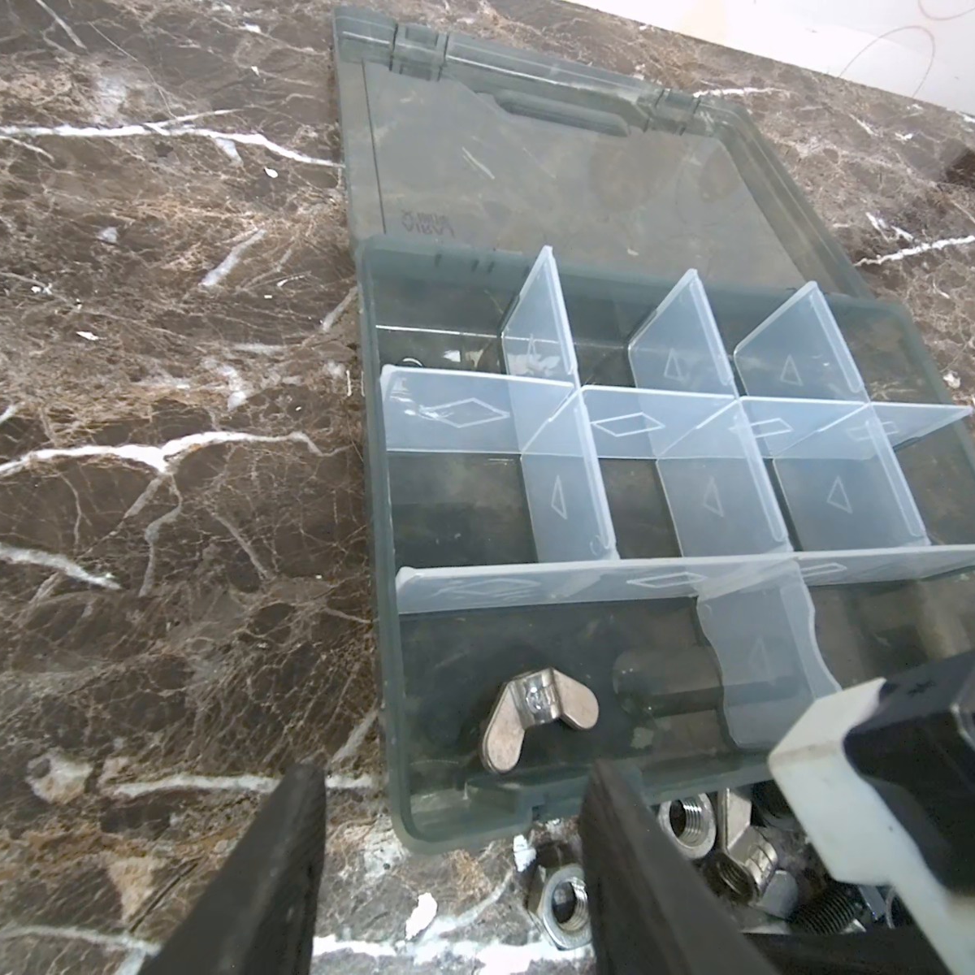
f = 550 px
How far do the fingertips need to slide left or right to match up with the grey organizer box @ (660,516)?
Options: left by 10.1 cm | right by 10.1 cm

right by 10.1 cm

gripper has to go right for the shiny wing nut @ (541,695)?
Options: Yes | No

Yes

How far forward, along the gripper's axis, is the grey organizer box @ (660,516) from the tips of the jaws?
Options: 81.0 cm | 47.6 cm | 28.0 cm | 16.5 cm

16.5 cm

What forward distance along the approach axis separates the fingertips from the shiny wing nut @ (541,695)?
Options: 8.2 cm | 4.6 cm | 2.5 cm

8.2 cm

